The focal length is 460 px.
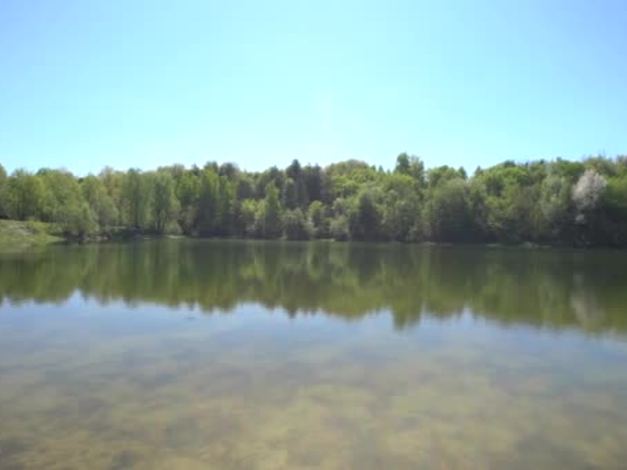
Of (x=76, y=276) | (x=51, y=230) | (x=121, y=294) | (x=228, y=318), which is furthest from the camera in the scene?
(x=51, y=230)

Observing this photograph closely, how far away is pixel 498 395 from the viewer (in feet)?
28.4

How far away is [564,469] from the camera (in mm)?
5897

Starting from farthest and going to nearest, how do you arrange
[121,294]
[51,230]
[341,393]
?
[51,230]
[121,294]
[341,393]

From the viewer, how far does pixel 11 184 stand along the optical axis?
73.3 metres

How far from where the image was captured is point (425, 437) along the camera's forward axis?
6.78 meters

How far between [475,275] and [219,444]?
83.4 ft

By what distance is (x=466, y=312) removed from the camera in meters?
17.0

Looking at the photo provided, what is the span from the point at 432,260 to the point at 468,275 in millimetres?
13140

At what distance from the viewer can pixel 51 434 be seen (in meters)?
6.77

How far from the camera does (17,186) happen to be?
72805 mm

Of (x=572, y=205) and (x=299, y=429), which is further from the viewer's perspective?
(x=572, y=205)

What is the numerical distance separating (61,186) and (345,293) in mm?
70768

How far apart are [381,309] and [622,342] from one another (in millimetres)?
7829

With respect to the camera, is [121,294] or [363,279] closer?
[121,294]

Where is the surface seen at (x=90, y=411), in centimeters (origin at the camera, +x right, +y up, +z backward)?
(-364, -289, -767)

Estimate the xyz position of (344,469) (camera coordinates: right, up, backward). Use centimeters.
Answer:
(40, -302, -591)

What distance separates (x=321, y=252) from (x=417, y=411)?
1811 inches

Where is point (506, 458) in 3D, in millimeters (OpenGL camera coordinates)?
(2638, -3049, -6177)

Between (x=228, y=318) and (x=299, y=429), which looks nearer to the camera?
(x=299, y=429)

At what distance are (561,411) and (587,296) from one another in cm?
1557

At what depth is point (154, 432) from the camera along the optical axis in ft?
22.7

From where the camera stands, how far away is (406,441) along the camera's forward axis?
6662mm
